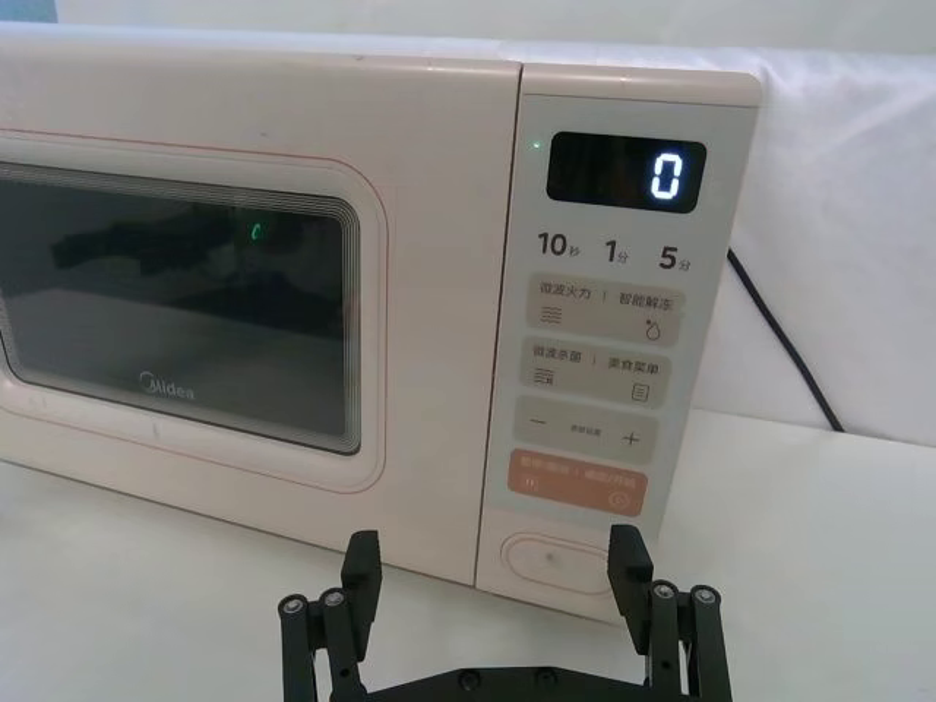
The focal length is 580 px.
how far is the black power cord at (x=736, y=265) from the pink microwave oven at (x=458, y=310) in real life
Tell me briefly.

~34.0 cm

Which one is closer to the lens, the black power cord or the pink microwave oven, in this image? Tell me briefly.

The pink microwave oven is nearer the lens.

